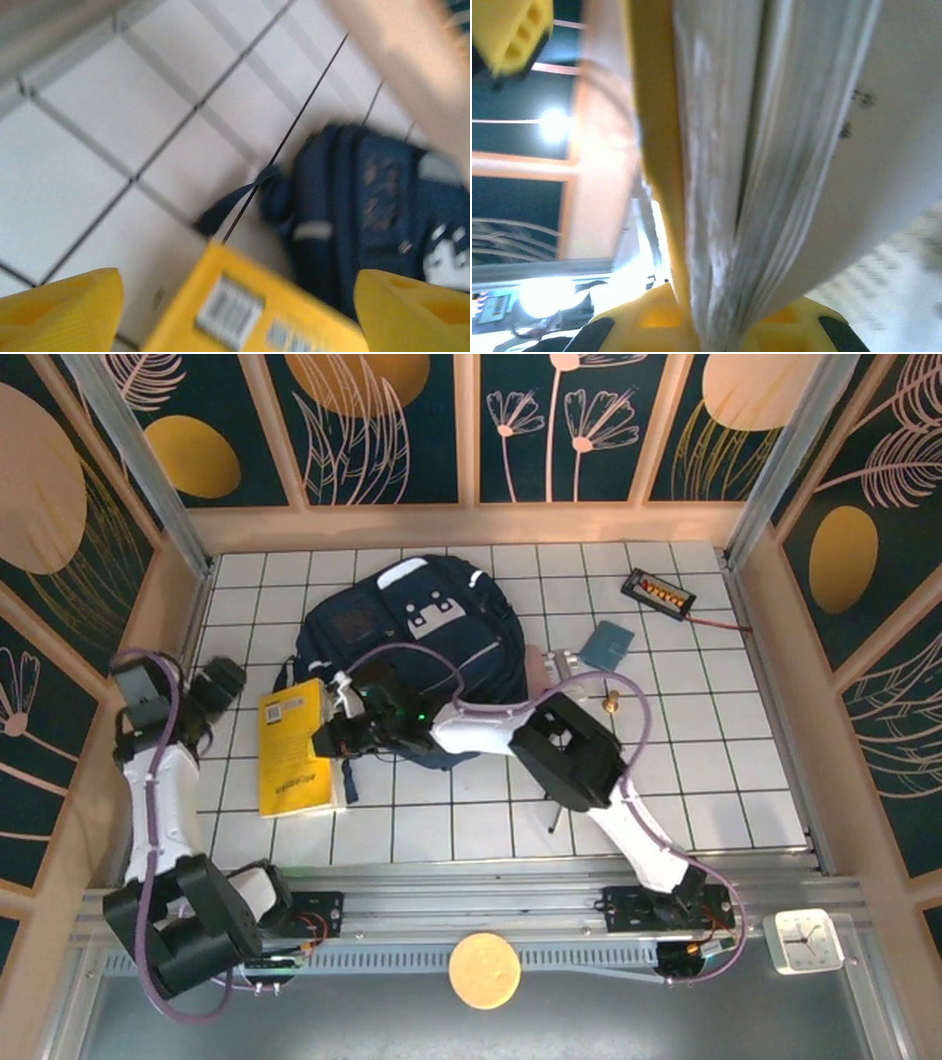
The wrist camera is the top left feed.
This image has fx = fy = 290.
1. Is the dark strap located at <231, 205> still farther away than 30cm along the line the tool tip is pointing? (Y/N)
N
